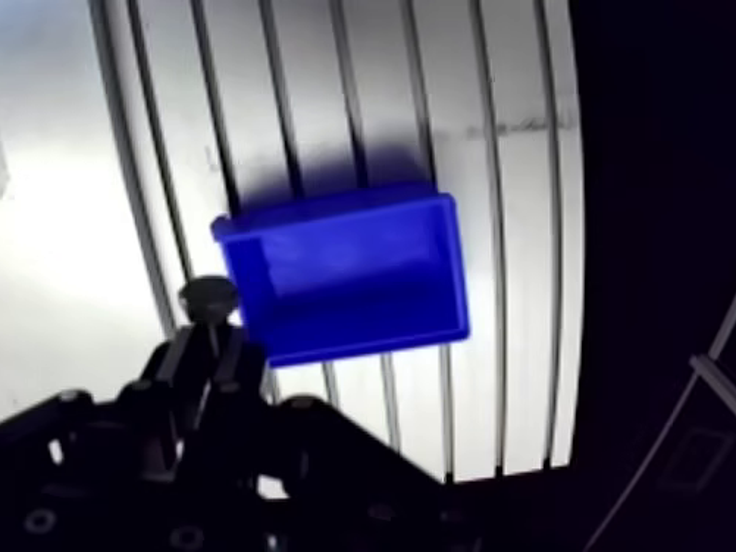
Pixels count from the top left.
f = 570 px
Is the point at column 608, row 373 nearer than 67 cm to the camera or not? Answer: no
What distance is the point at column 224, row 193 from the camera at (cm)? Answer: Depth: 41.7 cm.
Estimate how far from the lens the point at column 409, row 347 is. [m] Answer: Looks like 0.386 m.
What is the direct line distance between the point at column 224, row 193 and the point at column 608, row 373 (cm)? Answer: About 146.4 cm.
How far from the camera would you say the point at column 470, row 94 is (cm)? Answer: The point at column 470, row 94 sits about 39.6 cm away.
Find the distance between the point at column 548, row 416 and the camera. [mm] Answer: That's 502 mm.
